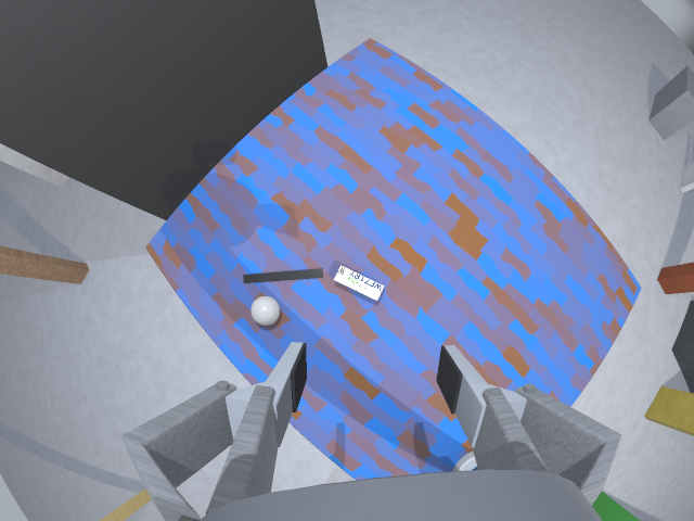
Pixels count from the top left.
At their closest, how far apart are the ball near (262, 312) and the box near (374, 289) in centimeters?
Approximately 9 cm

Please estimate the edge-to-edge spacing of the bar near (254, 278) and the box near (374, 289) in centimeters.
Approximately 2 cm

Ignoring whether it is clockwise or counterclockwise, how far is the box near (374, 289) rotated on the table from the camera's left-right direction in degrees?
Approximately 26°

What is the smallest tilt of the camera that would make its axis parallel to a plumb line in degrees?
Approximately 9°

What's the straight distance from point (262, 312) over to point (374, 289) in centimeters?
Approximately 16 cm

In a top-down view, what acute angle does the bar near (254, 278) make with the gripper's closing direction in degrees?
Approximately 6°

